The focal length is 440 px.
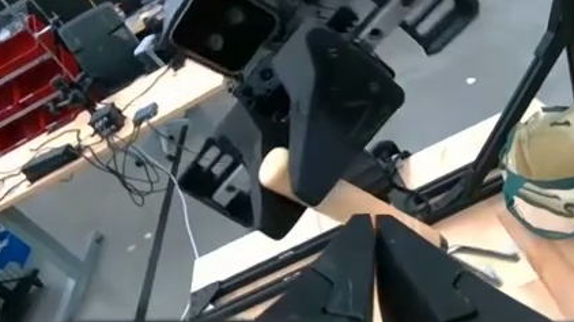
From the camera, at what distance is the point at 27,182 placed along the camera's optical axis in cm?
217.6

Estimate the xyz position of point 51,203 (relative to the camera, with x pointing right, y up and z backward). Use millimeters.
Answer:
(-2055, -371, -4081)

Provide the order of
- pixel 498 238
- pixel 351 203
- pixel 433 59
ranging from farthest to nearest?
pixel 433 59 > pixel 498 238 > pixel 351 203

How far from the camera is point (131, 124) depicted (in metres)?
2.107

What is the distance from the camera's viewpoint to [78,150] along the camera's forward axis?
2109 millimetres

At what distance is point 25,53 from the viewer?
4475mm

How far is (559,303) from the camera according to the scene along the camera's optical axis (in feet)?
1.667

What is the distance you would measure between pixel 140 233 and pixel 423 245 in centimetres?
308.9

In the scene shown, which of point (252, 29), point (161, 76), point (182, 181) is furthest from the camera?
point (161, 76)

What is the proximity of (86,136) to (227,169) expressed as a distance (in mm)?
2139

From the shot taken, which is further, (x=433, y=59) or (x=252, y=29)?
(x=433, y=59)

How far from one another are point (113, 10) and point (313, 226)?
346.1 cm

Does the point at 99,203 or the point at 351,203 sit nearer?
the point at 351,203

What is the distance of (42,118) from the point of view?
4.752 m

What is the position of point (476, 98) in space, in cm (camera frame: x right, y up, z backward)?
(103.7, 34.2, -230.9)

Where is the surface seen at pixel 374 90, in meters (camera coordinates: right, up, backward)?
(0.040, 0.032, -0.198)

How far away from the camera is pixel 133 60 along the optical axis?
3.532 metres

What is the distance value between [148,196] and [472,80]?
2.361 m

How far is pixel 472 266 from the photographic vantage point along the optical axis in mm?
608

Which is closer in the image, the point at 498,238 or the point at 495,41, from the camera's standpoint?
the point at 498,238

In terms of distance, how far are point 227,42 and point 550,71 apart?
0.546 meters

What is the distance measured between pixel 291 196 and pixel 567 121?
525 millimetres

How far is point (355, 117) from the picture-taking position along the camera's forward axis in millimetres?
190
